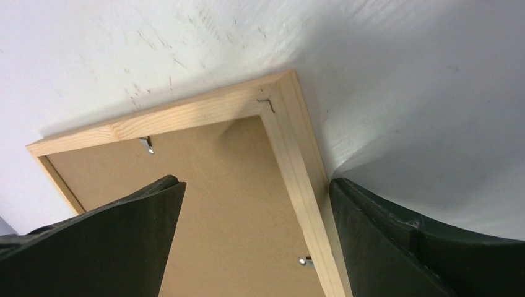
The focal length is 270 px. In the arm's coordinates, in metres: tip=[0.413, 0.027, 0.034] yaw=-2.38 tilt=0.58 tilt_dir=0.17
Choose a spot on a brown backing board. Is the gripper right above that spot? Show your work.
Brown backing board: at (239, 244)
Going straight down, the gripper lands at: (266, 168)
Error right in the image ≈ -0.022 m
Error up in the image ≈ -0.084 m
Image right, in the arm's axes = (cos(yaw), sin(yaw)) = (cos(-2.38), sin(-2.38)) = (-0.724, -0.690)
Image up, in the arm's axes = (-sin(yaw), cos(yaw)) = (0.690, -0.724)
Move = error right × image right + error up × image up = -0.022 × (-0.724, -0.690) + (-0.084) × (0.690, -0.724) = (-0.042, 0.076) m
Goal = tip + move = (0.413, 0.027) + (-0.042, 0.076) = (0.371, 0.103) m
Distance to move = √((-0.042)² + 0.076²) = 0.087 m
Lined up (within 0.02 m)? 0.087 ≥ 0.02, so no
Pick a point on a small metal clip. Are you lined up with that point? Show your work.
Small metal clip: at (145, 140)
Going straight down, the gripper lands at: (266, 168)
Error right in the image ≈ -0.100 m
Error up in the image ≈ -0.007 m, after correcting for the viewing angle (in raw pixels, the point is above the landing spot)
Image right, in the arm's axes = (cos(yaw), sin(yaw)) = (cos(-2.38), sin(-2.38)) = (-0.724, -0.690)
Image up, in the arm's axes = (-sin(yaw), cos(yaw)) = (0.690, -0.724)
Move = error right × image right + error up × image up = -0.100 × (-0.724, -0.690) + (-0.007) × (0.690, -0.724) = (0.068, 0.074) m
Goal = tip + move = (0.413, 0.027) + (0.068, 0.074) = (0.481, 0.101) m
Distance to move = √(0.068² + 0.074²) = 0.100 m
Lined up (within 0.02 m)? 0.100 ≥ 0.02, so no
